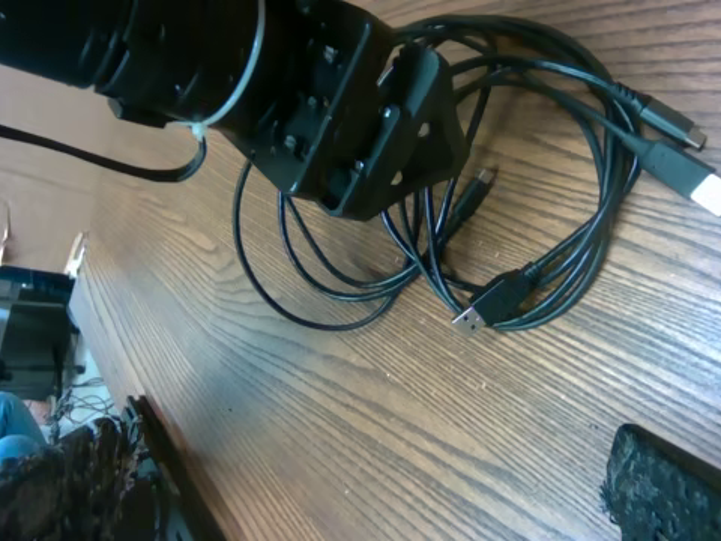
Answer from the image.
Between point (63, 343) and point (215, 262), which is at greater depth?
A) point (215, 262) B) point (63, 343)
B
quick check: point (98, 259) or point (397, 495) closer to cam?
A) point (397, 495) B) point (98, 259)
A
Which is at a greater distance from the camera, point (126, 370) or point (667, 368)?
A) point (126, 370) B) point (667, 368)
A
